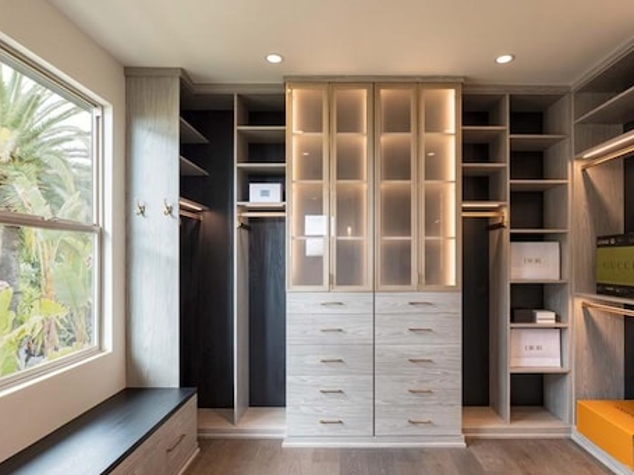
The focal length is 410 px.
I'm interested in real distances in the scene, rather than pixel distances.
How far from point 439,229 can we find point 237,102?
173cm

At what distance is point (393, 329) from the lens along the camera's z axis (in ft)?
9.29

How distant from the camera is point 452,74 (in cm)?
288

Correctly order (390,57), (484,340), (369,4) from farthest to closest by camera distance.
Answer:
(484,340) > (390,57) > (369,4)

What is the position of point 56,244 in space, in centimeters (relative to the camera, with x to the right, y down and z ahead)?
(-143, 4, 235)

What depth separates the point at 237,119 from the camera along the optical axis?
3.08m

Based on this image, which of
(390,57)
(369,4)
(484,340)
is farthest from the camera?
(484,340)

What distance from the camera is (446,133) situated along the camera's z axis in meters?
2.93

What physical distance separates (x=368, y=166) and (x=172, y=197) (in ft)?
4.52

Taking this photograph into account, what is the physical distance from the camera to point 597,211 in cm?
292

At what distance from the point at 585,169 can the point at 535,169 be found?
44cm

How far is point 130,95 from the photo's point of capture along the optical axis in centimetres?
294

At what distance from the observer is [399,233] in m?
2.92

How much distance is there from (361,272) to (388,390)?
0.85m

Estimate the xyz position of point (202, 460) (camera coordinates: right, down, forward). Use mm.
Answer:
(-744, 1466, 2686)

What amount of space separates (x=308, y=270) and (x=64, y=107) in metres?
1.75

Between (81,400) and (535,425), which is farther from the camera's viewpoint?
(535,425)

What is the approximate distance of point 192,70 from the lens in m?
2.93

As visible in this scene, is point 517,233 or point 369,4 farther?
point 517,233

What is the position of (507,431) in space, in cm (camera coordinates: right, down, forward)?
(140, 142, 289)

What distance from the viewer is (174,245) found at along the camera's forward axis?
9.45 ft

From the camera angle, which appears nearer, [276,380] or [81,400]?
[81,400]

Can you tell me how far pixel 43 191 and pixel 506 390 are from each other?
320 centimetres
